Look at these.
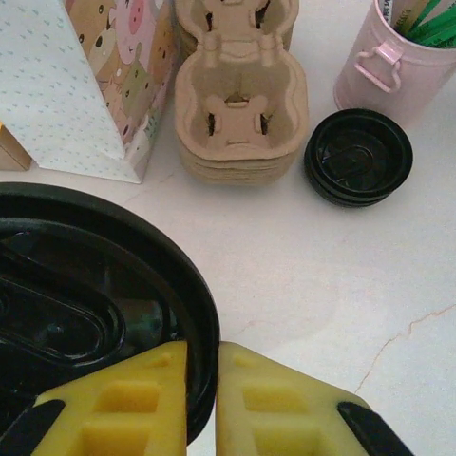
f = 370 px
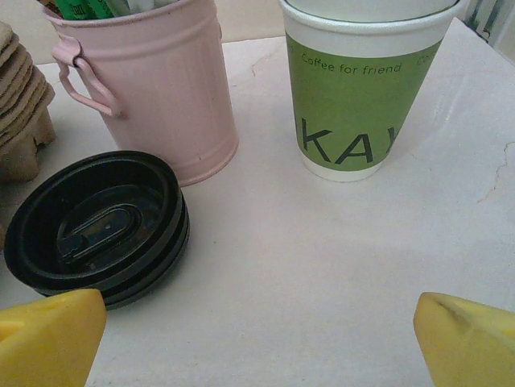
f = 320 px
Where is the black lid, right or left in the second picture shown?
left
